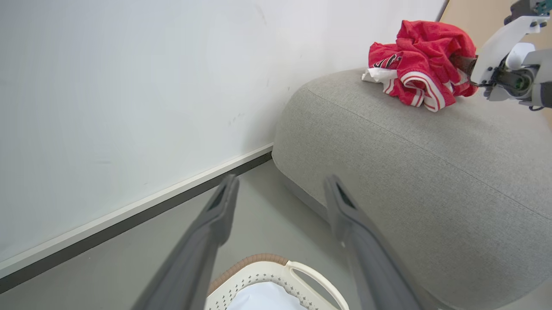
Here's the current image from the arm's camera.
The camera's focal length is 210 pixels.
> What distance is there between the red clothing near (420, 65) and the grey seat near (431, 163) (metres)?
0.172 metres.
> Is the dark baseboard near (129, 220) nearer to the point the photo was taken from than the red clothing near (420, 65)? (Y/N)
N.
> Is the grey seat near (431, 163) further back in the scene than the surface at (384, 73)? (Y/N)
N.
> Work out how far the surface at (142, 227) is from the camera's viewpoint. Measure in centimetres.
49.9 centimetres.
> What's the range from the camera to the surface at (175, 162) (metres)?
0.489 metres.
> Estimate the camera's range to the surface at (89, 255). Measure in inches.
16.9 inches.
